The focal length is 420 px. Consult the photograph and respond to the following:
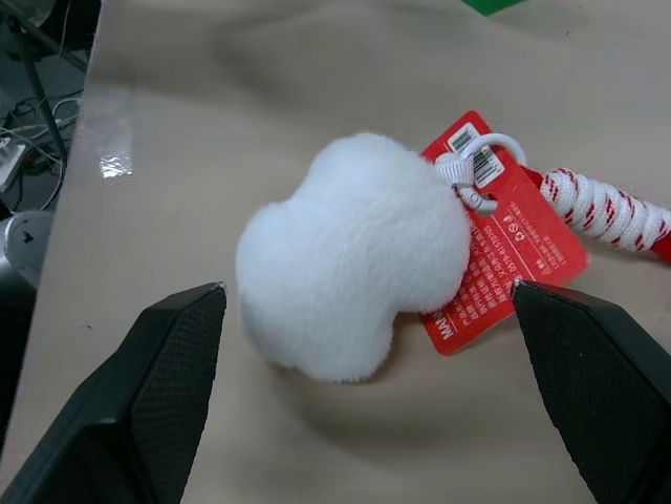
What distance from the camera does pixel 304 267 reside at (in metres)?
0.10

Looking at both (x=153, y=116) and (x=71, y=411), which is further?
(x=153, y=116)

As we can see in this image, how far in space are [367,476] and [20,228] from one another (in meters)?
0.35

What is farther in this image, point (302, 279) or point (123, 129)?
point (123, 129)

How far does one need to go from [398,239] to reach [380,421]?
4.9 cm

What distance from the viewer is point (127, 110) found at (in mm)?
203

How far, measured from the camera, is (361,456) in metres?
0.10

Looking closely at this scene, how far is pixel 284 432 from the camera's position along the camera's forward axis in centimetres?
10.9

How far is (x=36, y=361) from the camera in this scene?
5.17 inches

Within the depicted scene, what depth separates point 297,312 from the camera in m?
0.10

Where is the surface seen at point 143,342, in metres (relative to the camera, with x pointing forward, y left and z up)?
(0.067, 0.030, -0.015)

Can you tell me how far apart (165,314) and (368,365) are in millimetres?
59

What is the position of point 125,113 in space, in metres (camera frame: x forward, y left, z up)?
(0.202, 0.100, 0.068)

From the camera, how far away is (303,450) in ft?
0.35

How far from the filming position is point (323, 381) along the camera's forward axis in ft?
0.38

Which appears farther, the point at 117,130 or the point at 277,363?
the point at 117,130

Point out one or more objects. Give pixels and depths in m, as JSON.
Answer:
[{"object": "plush toy", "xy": [352, 269], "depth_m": 0.104}]

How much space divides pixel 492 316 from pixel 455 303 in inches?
0.44
